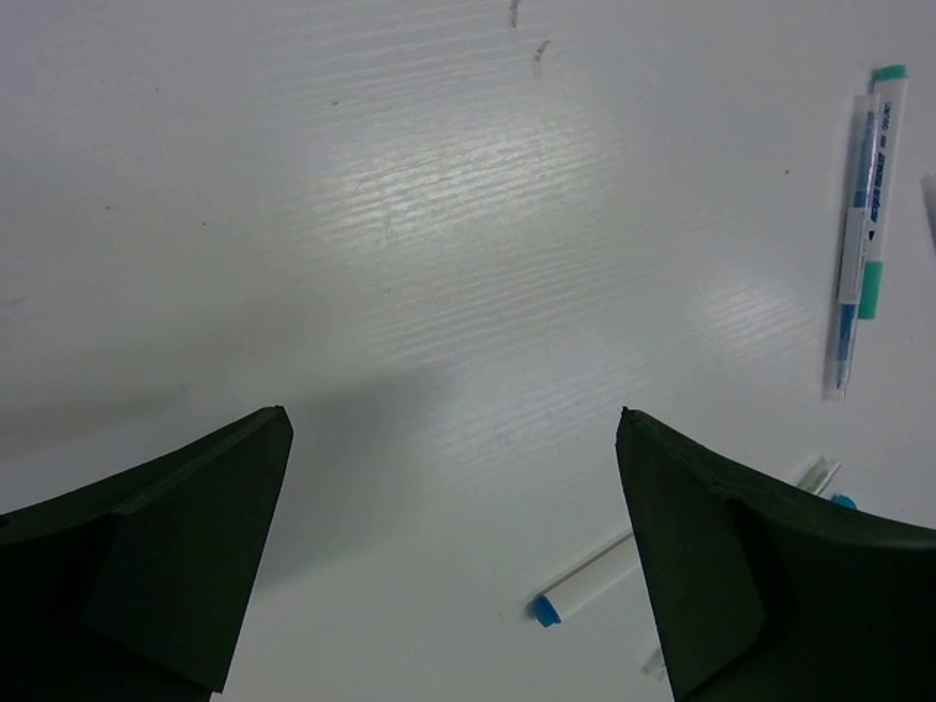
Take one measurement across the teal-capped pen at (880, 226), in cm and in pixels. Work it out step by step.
Actual size ≈ 12.0 cm
Opposite edges: (875, 314), (891, 66)
Size in the image = √((891 − 875)² + (314 − 66)²) = 249 px
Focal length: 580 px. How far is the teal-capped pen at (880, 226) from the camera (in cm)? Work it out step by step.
Depth = focal length × actual size / size in the image = 580 × 12.0 / 249 = 28.0 cm
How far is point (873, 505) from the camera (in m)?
0.347
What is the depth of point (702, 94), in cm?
23.5
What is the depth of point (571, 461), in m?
0.243
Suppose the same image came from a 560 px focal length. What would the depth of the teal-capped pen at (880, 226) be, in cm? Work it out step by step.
Depth = focal length × actual size / size in the image = 560 × 12.0 / 249 = 27.0 cm
